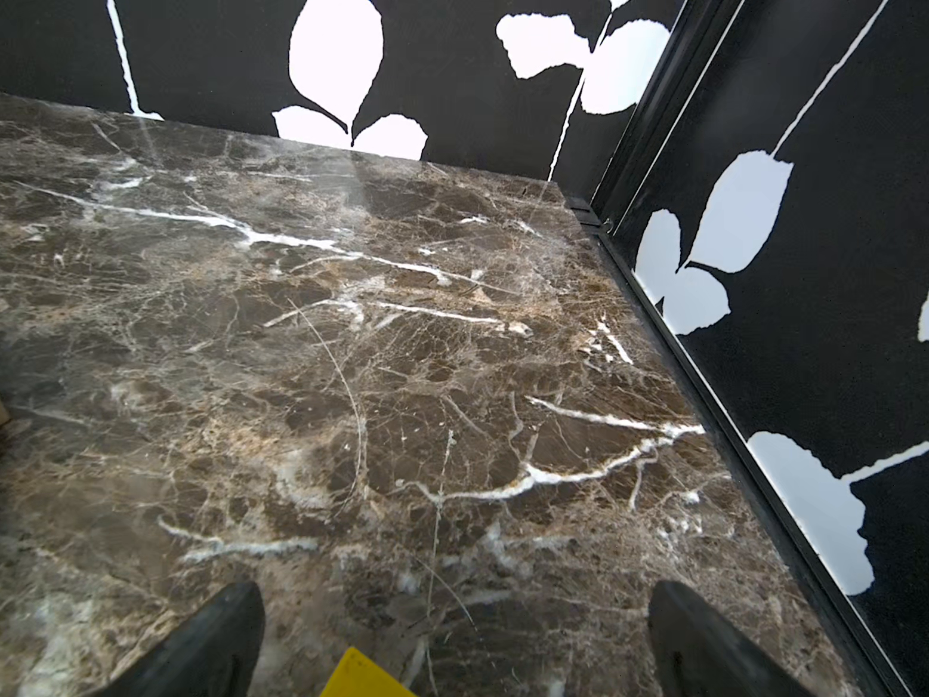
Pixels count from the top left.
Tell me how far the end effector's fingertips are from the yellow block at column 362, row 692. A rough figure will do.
6 centimeters
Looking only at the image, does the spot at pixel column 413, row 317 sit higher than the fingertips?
yes
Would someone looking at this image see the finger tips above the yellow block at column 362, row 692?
yes
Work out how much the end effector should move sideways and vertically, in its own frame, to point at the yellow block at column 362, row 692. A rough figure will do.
left: 3 centimeters / down: 5 centimeters
